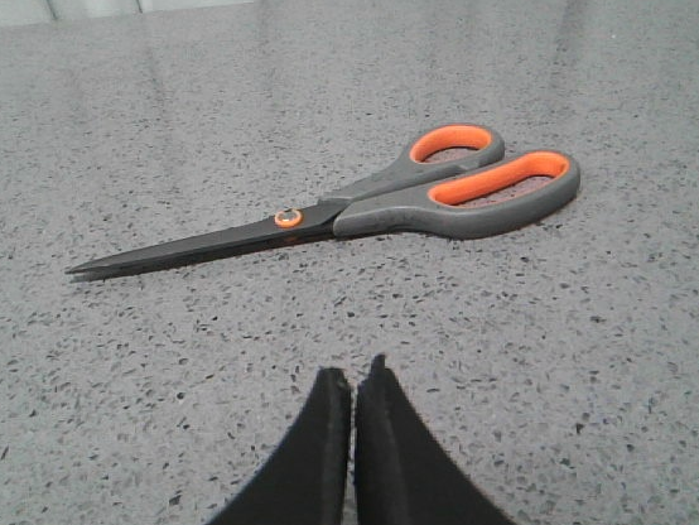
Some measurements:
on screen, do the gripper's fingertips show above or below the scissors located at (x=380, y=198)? below
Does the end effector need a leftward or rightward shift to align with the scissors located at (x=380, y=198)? right
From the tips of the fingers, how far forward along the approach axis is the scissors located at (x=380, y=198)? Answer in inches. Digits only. 5.2
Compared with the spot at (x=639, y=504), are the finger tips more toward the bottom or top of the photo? top
